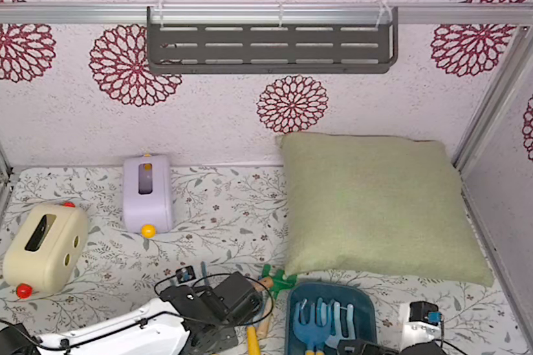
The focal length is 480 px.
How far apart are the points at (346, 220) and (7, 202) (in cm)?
81.3
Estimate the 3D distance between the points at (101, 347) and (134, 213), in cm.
56.4
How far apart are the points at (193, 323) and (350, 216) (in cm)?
51.5
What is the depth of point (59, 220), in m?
1.008
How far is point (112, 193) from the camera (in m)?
1.190
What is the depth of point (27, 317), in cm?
97.6
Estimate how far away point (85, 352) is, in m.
0.490
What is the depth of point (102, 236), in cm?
111.2
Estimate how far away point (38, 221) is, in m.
1.007
